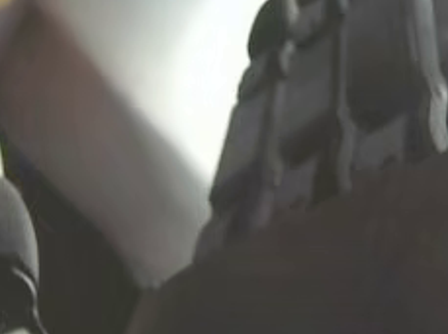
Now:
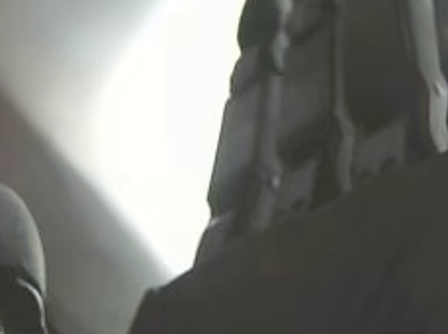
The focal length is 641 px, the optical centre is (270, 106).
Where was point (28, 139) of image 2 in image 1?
[107, 98]
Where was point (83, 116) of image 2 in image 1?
[160, 74]
